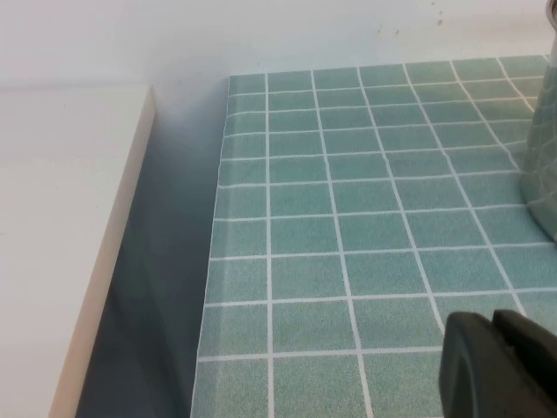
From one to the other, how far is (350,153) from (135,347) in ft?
1.687

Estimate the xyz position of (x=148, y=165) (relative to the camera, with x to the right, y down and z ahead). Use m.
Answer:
(-0.169, -0.057, 0.691)

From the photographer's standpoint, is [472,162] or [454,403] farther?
[472,162]

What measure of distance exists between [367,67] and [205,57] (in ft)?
0.595

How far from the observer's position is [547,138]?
35.7cm

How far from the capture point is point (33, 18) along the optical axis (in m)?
0.567

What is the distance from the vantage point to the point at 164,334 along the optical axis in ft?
2.713

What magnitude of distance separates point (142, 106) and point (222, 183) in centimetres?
19.8

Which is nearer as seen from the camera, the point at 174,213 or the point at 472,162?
the point at 472,162

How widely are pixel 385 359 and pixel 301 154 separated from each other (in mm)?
223

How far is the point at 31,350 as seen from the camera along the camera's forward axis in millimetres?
327

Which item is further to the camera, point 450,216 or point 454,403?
point 450,216

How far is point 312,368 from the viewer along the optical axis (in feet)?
0.984

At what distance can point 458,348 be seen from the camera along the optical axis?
10.1cm

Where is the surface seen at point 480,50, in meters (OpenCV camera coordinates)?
(0.220, -0.172, 0.586)

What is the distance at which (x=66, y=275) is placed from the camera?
0.381 metres

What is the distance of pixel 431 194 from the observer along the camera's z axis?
0.416 m
